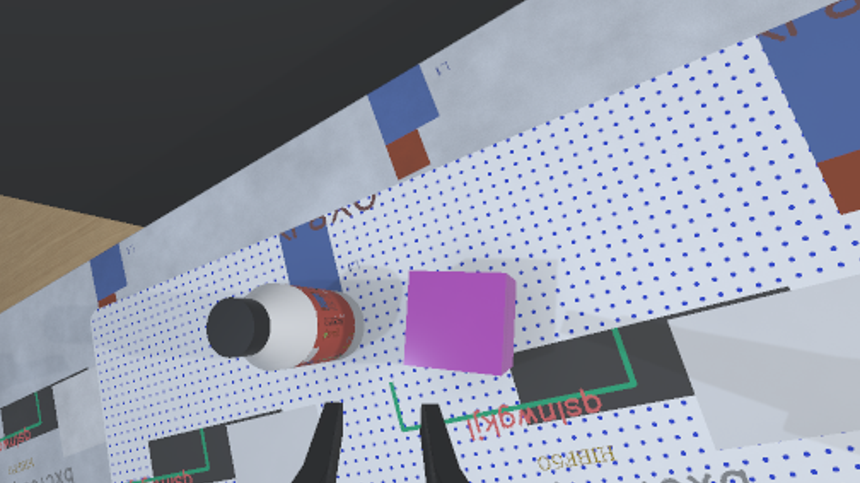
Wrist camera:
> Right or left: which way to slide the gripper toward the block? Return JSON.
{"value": "right"}
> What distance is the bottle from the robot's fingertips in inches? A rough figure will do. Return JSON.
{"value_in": 4}
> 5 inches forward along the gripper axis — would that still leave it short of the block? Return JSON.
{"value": false}
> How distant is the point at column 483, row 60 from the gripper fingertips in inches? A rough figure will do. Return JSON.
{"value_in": 10}
